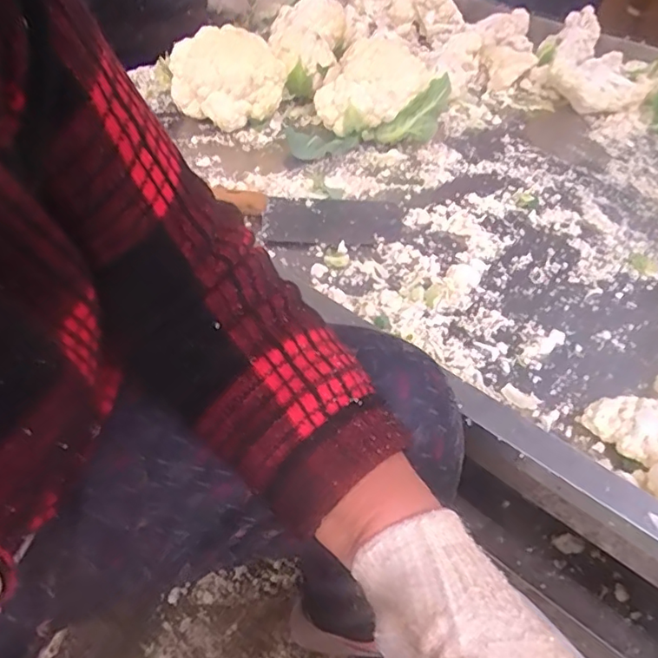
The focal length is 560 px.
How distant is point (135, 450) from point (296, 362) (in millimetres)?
141

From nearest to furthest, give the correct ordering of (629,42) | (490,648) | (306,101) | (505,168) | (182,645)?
1. (490,648)
2. (182,645)
3. (505,168)
4. (306,101)
5. (629,42)

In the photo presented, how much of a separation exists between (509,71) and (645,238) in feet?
1.63

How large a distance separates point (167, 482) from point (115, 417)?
58 millimetres

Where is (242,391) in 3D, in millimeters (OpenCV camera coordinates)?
(-51, 37, 328)

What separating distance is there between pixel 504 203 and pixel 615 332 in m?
0.26

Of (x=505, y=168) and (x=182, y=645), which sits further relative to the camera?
(x=505, y=168)

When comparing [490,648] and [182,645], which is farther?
[182,645]

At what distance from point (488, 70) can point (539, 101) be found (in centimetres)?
11.5

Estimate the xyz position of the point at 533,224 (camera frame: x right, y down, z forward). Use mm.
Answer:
(272, -139, 746)

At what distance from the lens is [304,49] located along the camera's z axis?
0.94m

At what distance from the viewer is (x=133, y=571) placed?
1.297ft

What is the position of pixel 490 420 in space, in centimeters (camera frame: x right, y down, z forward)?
(12.8, 7.2, 44.2)

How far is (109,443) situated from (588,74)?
103.3 centimetres

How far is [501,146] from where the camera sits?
2.969 feet

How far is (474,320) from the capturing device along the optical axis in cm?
61.4

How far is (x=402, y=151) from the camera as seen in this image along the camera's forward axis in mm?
868

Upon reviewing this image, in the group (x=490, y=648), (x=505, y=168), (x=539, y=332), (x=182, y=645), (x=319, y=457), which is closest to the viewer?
(x=490, y=648)

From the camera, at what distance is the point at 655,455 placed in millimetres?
474

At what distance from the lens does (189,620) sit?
734mm

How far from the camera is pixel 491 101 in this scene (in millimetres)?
1031

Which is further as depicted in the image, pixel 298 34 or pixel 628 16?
pixel 628 16

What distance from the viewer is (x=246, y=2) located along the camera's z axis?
1.25 meters
